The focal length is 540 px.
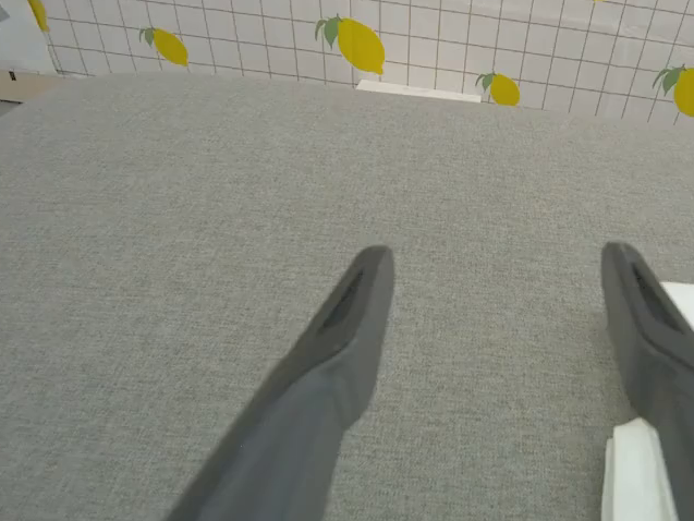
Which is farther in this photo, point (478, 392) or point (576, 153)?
point (576, 153)

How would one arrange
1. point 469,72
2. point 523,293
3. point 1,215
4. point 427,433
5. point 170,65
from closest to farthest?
point 427,433 → point 523,293 → point 1,215 → point 469,72 → point 170,65

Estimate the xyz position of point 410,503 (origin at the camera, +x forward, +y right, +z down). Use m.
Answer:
(0.197, 0.023, 0.087)

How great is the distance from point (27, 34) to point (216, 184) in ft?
3.167

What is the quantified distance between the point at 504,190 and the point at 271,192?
0.467 feet

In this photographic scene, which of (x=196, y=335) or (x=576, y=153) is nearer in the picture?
(x=196, y=335)

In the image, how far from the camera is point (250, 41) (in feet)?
3.212

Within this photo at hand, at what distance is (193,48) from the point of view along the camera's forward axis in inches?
40.14

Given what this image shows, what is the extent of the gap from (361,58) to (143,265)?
2.452ft

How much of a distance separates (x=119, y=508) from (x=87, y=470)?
0.021m

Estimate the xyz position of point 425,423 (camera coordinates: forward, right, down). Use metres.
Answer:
(0.217, 0.032, 0.065)

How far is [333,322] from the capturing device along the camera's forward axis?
97 millimetres

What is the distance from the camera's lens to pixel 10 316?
0.280 meters

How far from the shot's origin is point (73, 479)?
8.62 inches

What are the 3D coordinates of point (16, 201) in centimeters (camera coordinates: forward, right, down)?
(35.1, -18.4, -3.5)

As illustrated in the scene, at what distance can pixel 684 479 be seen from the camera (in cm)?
6.2

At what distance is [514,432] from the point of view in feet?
0.685

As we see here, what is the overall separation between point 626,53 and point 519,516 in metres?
0.855

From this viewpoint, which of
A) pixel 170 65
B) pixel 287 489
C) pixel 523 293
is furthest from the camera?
pixel 170 65

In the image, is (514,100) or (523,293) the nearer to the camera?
(523,293)

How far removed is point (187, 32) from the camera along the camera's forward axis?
1.002 m

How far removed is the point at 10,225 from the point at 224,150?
0.398 feet

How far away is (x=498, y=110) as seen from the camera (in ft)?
1.420
